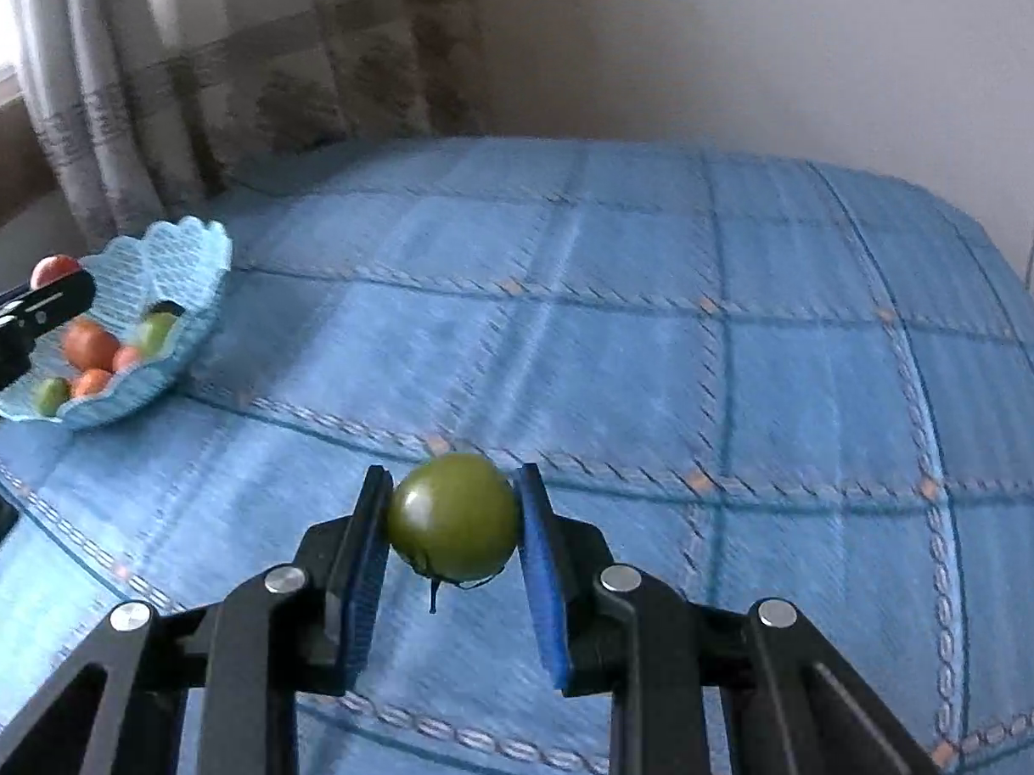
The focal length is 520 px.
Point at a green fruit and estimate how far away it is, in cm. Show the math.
Position in the image: (455, 513)
Edges: (397, 553), (512, 490)
Size in pixels = sqrt((512 - 397)^2 + (553 - 490)^2) = 131 px
Physical size ≈ 2.7 cm
Distance from the camera = focal length * physical size / size in pixels = 520 * 2.7 / 131 = 10.7 cm
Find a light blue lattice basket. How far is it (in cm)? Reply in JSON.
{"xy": [182, 263], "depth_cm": 38.3}
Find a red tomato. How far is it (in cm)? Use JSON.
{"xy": [54, 267], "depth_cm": 18.3}
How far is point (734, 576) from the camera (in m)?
0.175
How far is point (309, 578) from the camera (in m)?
0.073
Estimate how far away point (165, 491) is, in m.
0.248
